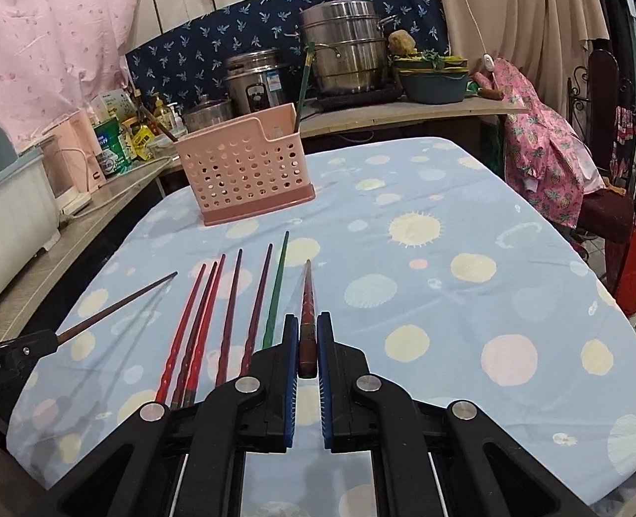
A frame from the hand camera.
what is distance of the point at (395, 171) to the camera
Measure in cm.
The camera is 48.5 centimeters from the point at (395, 171).

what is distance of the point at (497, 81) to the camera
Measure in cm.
The camera is 84.8 centimeters from the point at (497, 81).

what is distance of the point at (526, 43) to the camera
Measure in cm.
The camera is 83.4 centimeters from the point at (526, 43).

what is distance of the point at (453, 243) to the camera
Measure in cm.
The camera is 30.4 centimeters from the point at (453, 243).

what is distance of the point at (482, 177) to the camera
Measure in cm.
The camera is 41.2 centimeters from the point at (482, 177).

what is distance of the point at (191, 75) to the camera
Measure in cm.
The camera is 111.8 centimeters from the point at (191, 75).

